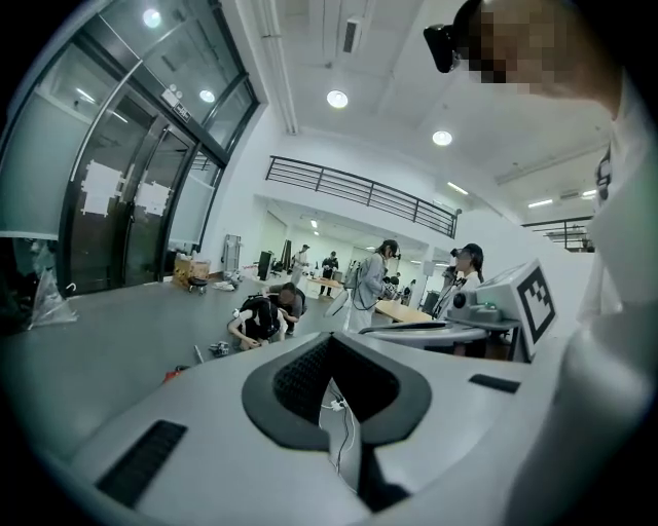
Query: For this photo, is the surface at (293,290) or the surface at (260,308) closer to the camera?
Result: The surface at (260,308)
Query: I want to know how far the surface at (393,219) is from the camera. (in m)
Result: About 4.18 metres
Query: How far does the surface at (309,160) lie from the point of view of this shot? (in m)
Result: About 4.20 metres
